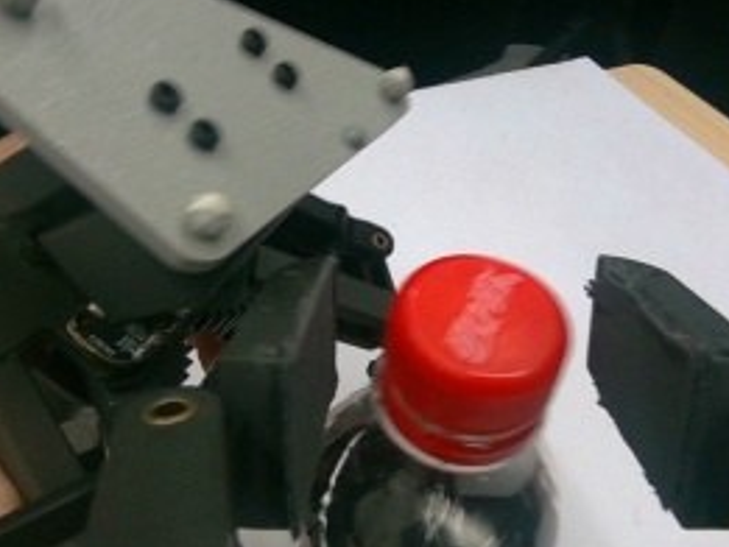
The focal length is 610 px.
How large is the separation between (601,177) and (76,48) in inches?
17.66

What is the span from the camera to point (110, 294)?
0.10 meters

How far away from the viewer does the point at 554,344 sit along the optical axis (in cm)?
8.7

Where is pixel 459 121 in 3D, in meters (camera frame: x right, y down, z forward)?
(0.080, -0.127, 0.500)

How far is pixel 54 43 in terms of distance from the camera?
0.07 meters

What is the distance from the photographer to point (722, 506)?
0.245 feet

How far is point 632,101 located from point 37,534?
577mm

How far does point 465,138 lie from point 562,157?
0.261 ft

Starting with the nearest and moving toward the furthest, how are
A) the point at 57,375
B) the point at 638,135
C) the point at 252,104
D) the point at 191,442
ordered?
the point at 191,442 → the point at 252,104 → the point at 57,375 → the point at 638,135

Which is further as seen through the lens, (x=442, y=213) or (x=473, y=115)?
(x=473, y=115)

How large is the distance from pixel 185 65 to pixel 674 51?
1.60 metres

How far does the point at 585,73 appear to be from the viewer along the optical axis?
1.848 ft

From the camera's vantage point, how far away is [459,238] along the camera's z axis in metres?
0.41

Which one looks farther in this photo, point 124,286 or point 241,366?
point 124,286

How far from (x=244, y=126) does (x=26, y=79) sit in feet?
0.08

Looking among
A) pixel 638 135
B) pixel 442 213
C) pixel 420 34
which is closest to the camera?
pixel 442 213

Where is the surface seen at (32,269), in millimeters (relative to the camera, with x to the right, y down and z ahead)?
(-54, -1, 103)

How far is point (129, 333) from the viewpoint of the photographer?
0.11m

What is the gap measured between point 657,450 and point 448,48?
148.9 centimetres

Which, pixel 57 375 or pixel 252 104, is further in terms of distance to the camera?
pixel 57 375

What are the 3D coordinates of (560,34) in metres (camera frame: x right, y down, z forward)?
(0.501, -0.611, 1.510)

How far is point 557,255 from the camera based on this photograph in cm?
40.0

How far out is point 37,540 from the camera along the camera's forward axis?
64mm
